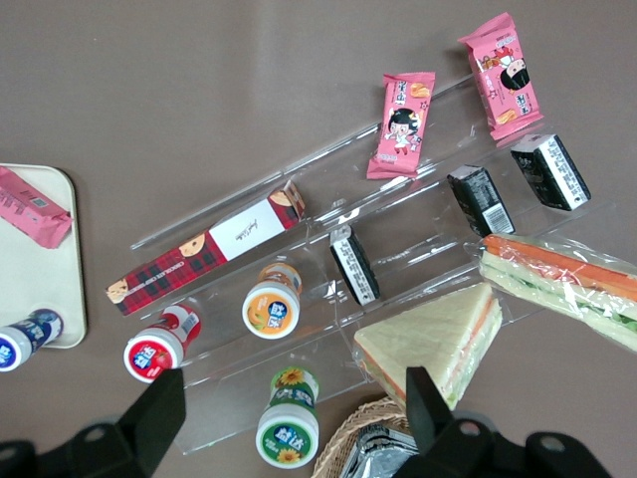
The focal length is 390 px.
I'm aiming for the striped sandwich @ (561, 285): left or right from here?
right
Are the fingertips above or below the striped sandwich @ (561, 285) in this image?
below
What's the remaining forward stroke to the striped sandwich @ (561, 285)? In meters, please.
0.160 m
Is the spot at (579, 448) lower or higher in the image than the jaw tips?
lower
